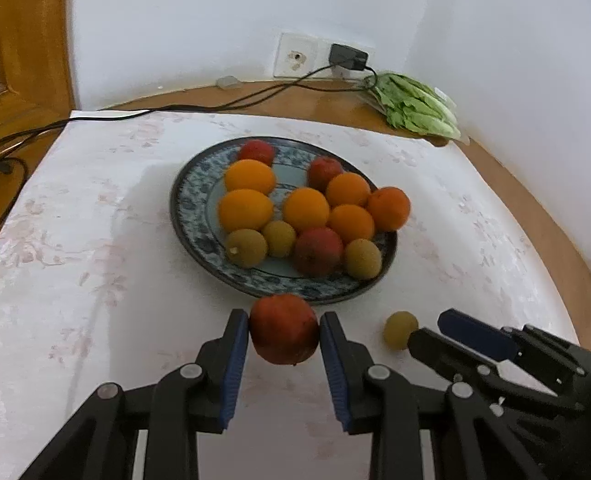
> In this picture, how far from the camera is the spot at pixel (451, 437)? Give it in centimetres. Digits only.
5.2
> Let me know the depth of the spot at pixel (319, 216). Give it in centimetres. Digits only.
19.0
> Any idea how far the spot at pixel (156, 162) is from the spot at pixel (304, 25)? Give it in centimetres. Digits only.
37.9
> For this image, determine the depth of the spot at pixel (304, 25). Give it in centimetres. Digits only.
39.2
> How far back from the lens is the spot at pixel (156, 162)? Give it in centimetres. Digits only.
23.1
